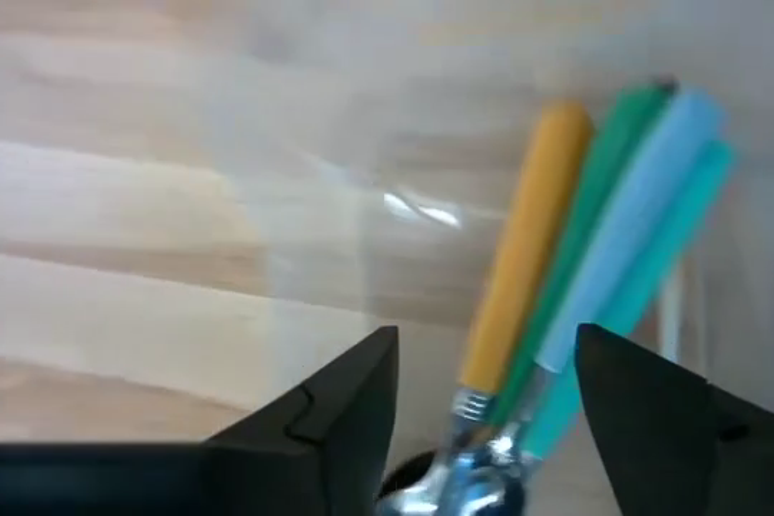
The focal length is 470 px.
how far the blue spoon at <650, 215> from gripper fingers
61 mm
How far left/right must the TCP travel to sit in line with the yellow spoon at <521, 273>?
13 mm right
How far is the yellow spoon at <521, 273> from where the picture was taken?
141 mm
